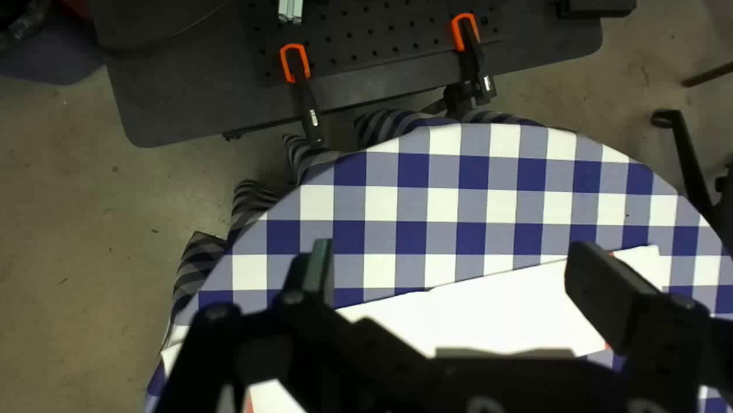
Please tell me the depth of the towel seen at column 500, row 311 as seen from the camera.
Answer:
58.0 centimeters
Please tell me the depth of the spot at pixel column 464, row 61 as seen from the camera.
Answer:
53.1 centimeters
Please tell me the depth of the spot at pixel column 141, row 324 as seen from the camera.
Answer:
128.9 centimeters
Please tell me the depth of the spot at pixel column 594, row 77 as seen from the camera.
Answer:
146.3 centimeters
